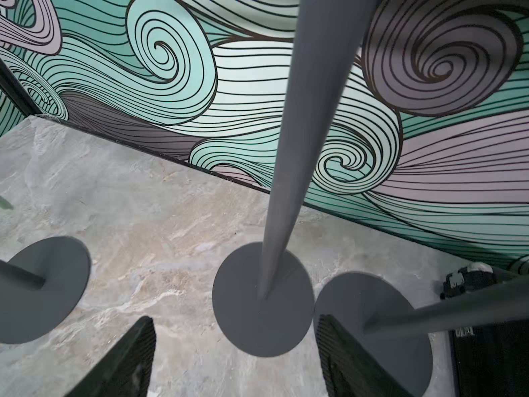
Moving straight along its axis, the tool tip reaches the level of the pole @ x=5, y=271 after 146 millimeters.
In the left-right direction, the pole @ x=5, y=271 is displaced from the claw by 280 millimeters left.
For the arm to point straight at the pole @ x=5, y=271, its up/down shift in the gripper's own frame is 110 millimeters down.
